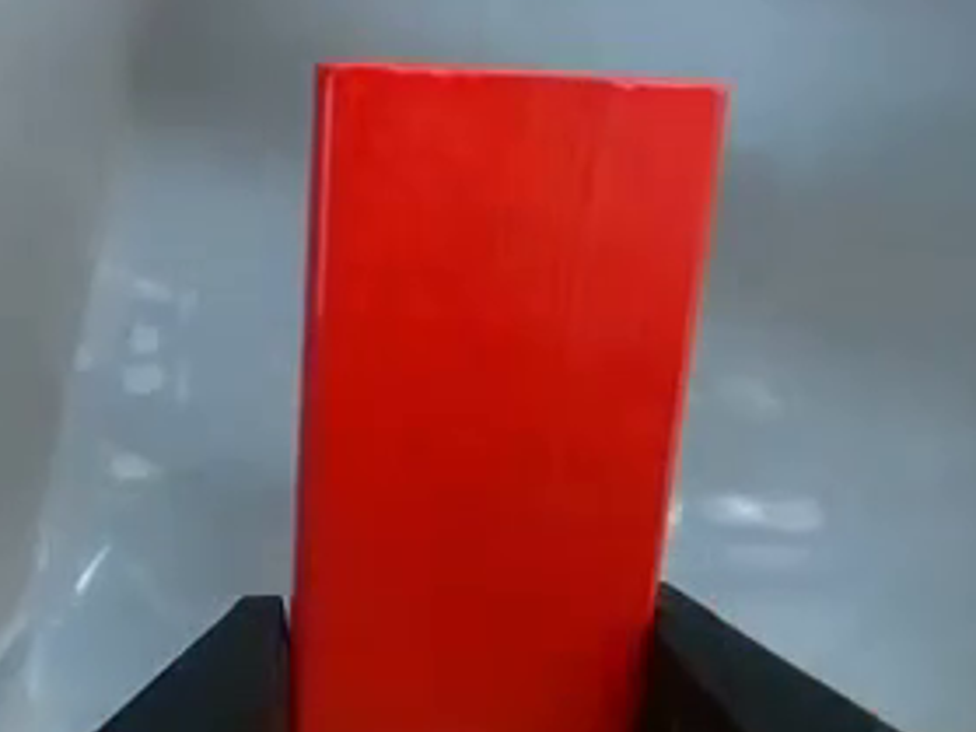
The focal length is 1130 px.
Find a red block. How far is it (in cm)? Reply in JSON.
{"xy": [501, 408], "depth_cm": 9.1}
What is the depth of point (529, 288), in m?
0.088
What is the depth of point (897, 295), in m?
0.137
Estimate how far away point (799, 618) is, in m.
0.149
